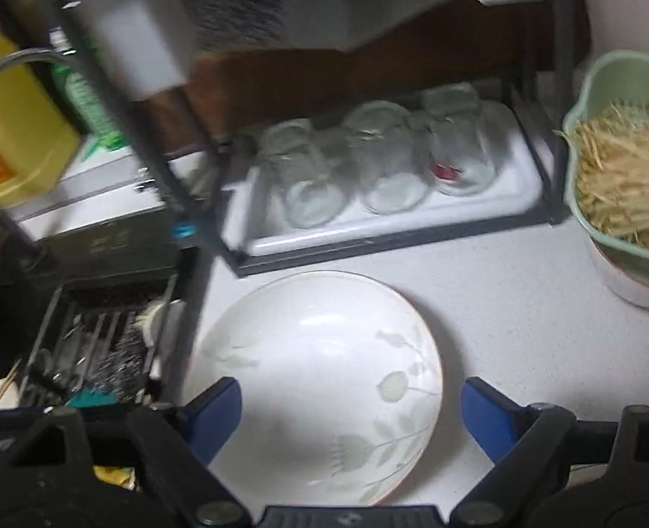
- How far from the camera would you say the point at (19, 182) is? Report lengths in mm. Roughly is fine.
- roughly 547 mm
- The point at (139, 66) and the plate seen at (321, 381): which of them is farther from the lens?
- the plate seen at (321, 381)
- How far into the scene is the point at (30, 379), counting from the camera? Report lengths in mm. Roughly is fine.
- roughly 451 mm
- depth check: the point at (371, 117) beyond the point at (78, 57)? Return a boolean.
- true
- Note to self: check how much farther the point at (11, 354) is from the camera than the point at (209, 105). Report lengths in mm. Roughly is fine.
- roughly 310 mm
- Measure how far the point at (19, 182) and the point at (209, 105) are from each other. Report lengths in mm. Roughly is fine.
- roughly 398 mm
